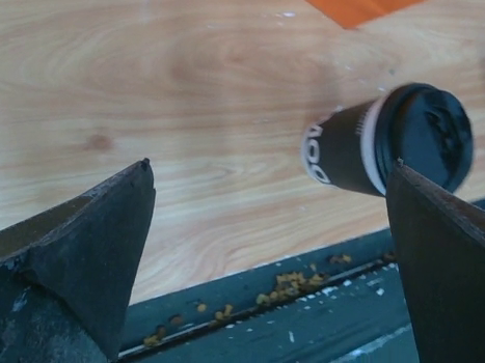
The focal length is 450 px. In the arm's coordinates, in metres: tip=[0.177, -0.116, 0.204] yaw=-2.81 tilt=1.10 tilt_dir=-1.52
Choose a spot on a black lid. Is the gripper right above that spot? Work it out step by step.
Black lid: at (423, 124)
Going straight down, the gripper lands at: (131, 174)
Error right in the picture ≈ 0.165 m
Error up in the picture ≈ 0.036 m
Picture right, in the arm's axes = (cos(yaw), sin(yaw)) = (cos(-2.81), sin(-2.81)) = (-0.946, -0.326)
Picture up, in the arm's axes = (-sin(yaw), cos(yaw)) = (0.326, -0.946)
Move = error right · picture right + error up · picture up = 0.165 · (-0.946, -0.326) + 0.036 · (0.326, -0.946) = (-0.144, -0.088) m
Goal = tip + move = (0.177, -0.116) + (-0.144, -0.088) = (0.033, -0.204) m
Distance to move = √((-0.144)² + (-0.088)²) = 0.169 m
Lined up (within 0.02 m)? 0.169 ≥ 0.02, so no
